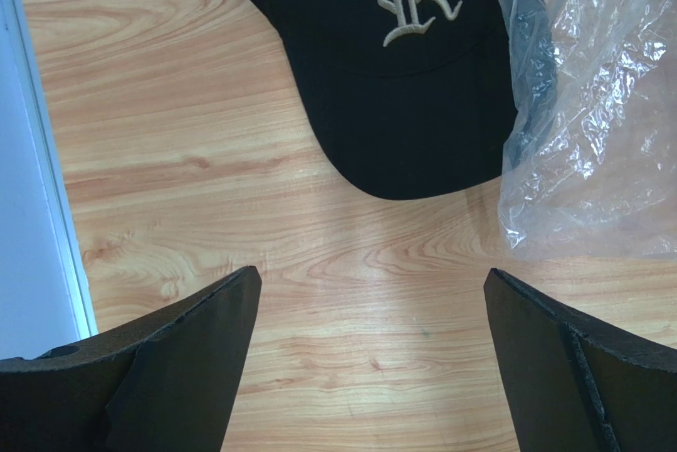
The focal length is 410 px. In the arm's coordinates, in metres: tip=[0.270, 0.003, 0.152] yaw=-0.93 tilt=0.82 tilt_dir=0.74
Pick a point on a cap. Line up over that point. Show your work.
Cap: at (400, 61)
Spot straight below the gripper: (393, 243)
Error right in the image ≈ 0.005 m
Error up in the image ≈ 0.110 m
Image right, in the arm's axes = (cos(yaw), sin(yaw)) = (cos(-0.93), sin(-0.93)) = (0.598, -0.802)
Image up, in the arm's axes = (-sin(yaw), cos(yaw)) = (0.802, 0.598)
Move = error right × image right + error up × image up = 0.005 × (0.598, -0.802) + 0.110 × (0.802, 0.598) = (0.091, 0.062) m
New position = tip + move = (0.270, 0.003) + (0.091, 0.062) = (0.361, 0.065) m
Length of the move = √(0.091² + 0.062²) = 0.110 m
Lined up before moving (within 0.02 m)? 0.110 ≥ 0.02, so no
